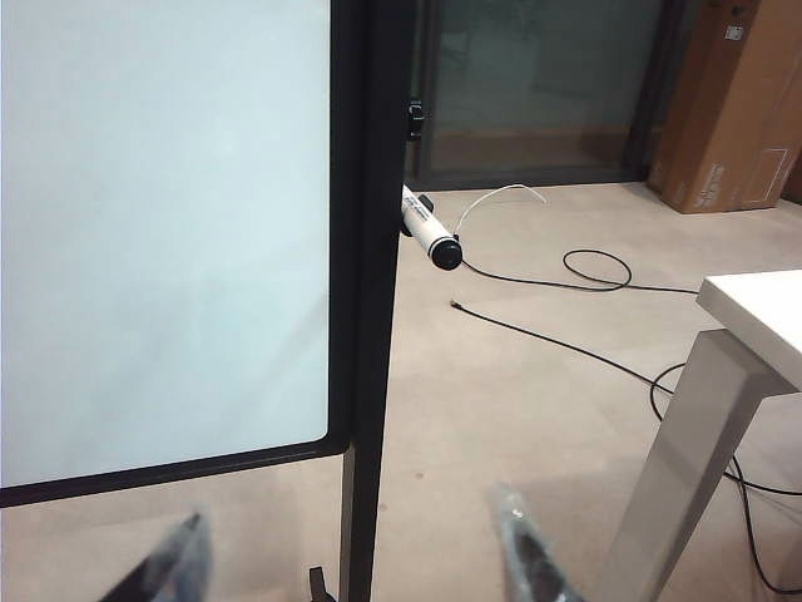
If one arm comes in from the left edge of the photo and another from the right, which arm is farther from the whiteboard at <164, 226>, right or left? Format: JSON
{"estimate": "right"}
Moving the whiteboard at <164, 226> away from the photo's centre by pulling: which side is the puller on, left or right? Format: JSON
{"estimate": "left"}
